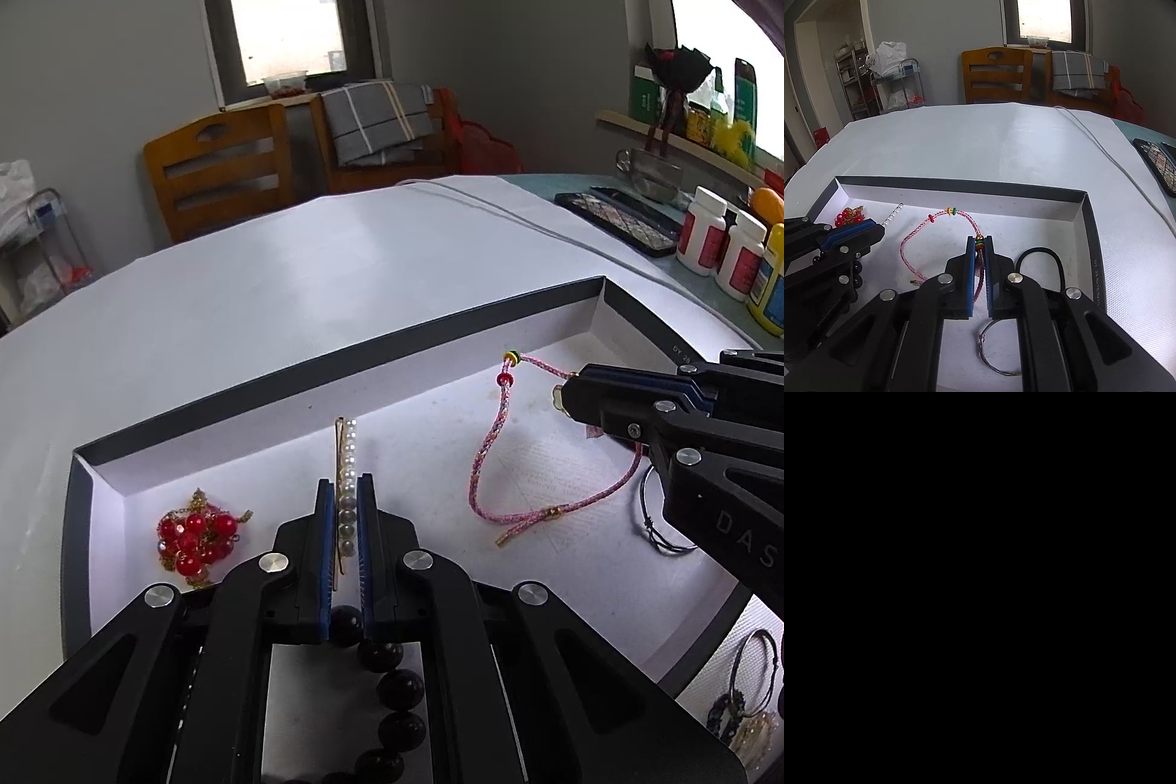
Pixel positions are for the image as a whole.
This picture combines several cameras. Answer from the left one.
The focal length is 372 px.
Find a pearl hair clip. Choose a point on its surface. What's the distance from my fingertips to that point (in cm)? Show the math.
Where the fingertips would meet: at (347, 495), depth ≈ 13.1 cm
Pearl hair clip: at (348, 459), depth ≈ 13.7 cm
Ahead = object depth − fingertip depth = 13.7 − 13.1 = 0.6 cm
Right of the fingertips ≈ 0.1 cm
Down from the fingertips ≈ -1.2 cm
Total distance = √(ahead² + right² + down²) = √(0.6² + 0.1² + (-1.2)²) = 1.3 cm
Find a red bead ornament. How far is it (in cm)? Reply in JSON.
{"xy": [194, 537], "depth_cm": 11.8}
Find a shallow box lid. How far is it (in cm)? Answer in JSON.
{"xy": [348, 356], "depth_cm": 15.2}
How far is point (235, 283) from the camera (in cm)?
28.9
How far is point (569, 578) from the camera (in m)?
0.109
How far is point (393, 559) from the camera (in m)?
0.078
